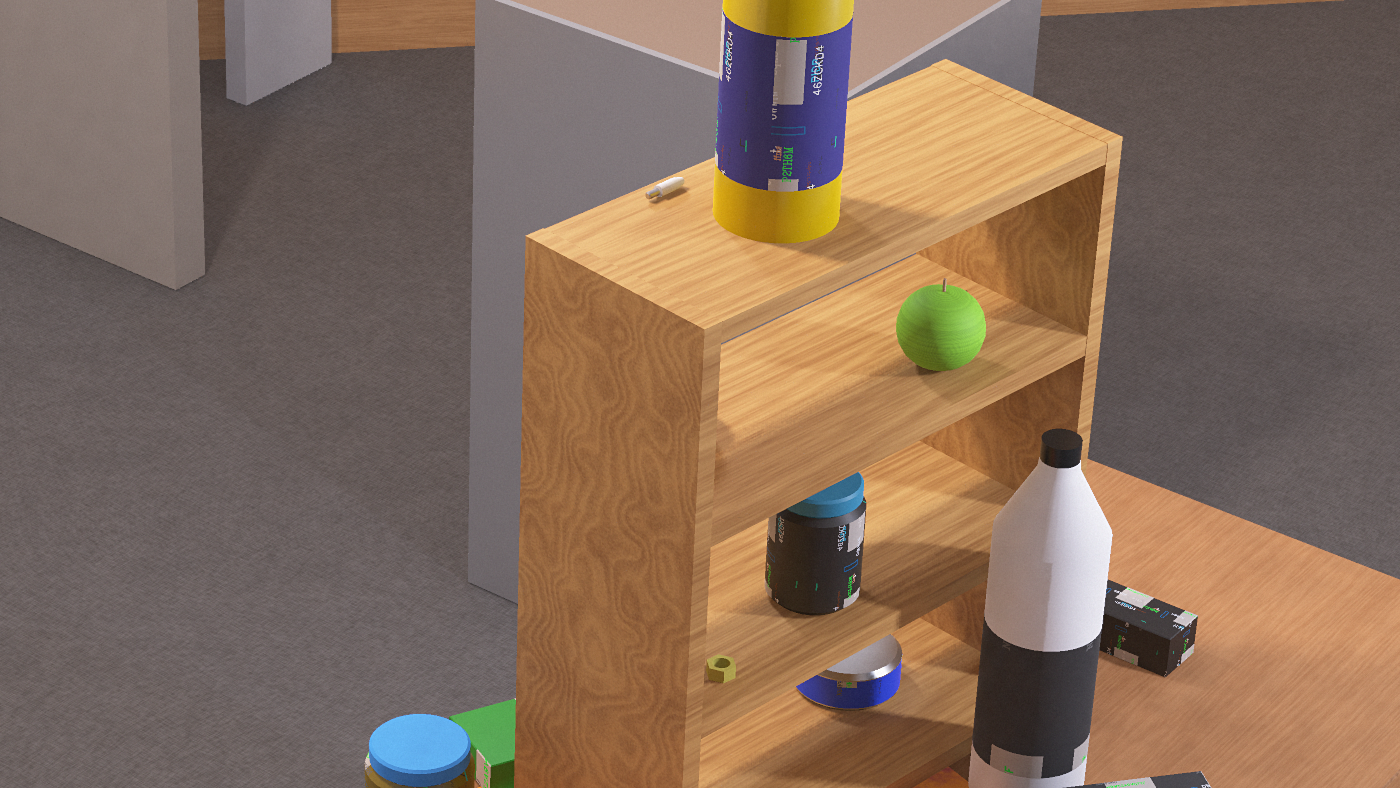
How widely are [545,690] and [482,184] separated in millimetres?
1624

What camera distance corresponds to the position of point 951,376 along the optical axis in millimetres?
2770

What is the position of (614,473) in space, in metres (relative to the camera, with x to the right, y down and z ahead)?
(-0.059, 0.055, 2.608)

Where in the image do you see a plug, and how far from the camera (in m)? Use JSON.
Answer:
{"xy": [665, 187], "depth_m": 2.645}

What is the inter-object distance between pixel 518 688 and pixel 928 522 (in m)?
0.35

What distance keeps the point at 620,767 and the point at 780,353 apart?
32.7 centimetres

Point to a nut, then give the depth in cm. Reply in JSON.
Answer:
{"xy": [721, 668], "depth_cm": 269.8}

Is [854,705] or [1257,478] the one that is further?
[1257,478]

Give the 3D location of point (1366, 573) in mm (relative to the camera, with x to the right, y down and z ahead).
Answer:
(561, 151, 3193)

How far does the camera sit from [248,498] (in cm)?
473.8

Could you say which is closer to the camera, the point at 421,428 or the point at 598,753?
the point at 598,753

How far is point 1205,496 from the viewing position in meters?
4.84

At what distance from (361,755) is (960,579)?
62.21 inches

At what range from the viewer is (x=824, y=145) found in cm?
256.9

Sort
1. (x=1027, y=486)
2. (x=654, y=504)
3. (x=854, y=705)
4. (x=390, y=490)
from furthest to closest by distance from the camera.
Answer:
(x=390, y=490), (x=854, y=705), (x=1027, y=486), (x=654, y=504)

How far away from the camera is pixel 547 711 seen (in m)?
2.76

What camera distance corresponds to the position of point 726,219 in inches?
102.59

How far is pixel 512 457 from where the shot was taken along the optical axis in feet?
14.62

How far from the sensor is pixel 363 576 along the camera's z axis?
4597 mm
